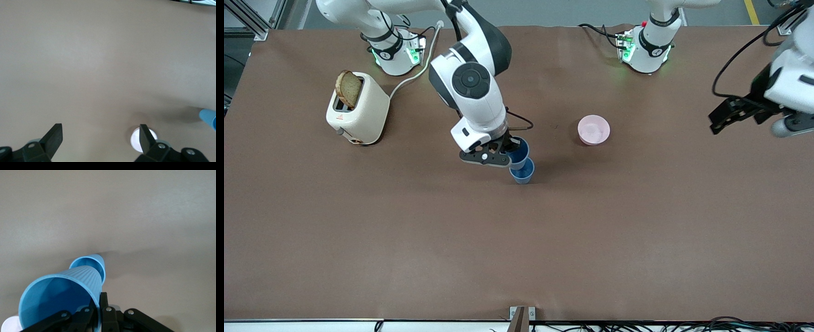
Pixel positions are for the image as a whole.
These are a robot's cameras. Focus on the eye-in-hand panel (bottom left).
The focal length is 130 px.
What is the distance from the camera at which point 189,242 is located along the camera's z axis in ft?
1.19

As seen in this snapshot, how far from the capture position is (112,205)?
1.188 ft

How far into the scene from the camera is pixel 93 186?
357 mm

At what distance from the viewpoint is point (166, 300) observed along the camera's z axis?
39.7 cm

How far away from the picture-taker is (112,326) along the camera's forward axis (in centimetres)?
8.8

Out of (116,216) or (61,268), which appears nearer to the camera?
(116,216)

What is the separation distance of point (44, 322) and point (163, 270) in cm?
35.2

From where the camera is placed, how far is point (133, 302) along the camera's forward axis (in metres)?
0.41

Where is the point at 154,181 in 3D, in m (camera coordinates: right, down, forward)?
(0.122, -0.185, 0.343)

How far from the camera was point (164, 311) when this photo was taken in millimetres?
405

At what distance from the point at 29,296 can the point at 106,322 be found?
9.4 cm

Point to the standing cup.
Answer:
(89, 265)

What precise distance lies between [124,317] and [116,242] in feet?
0.93

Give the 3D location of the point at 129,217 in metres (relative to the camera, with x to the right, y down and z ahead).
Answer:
(0.057, -0.093, 0.364)

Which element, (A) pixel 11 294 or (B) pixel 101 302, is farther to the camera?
(A) pixel 11 294

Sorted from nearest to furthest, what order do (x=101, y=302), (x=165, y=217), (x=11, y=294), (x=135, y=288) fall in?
(x=101, y=302)
(x=165, y=217)
(x=135, y=288)
(x=11, y=294)

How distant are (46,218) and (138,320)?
1.256ft

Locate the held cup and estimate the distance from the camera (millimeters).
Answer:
(61,301), 187 millimeters

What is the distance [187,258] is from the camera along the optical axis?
1.214 ft
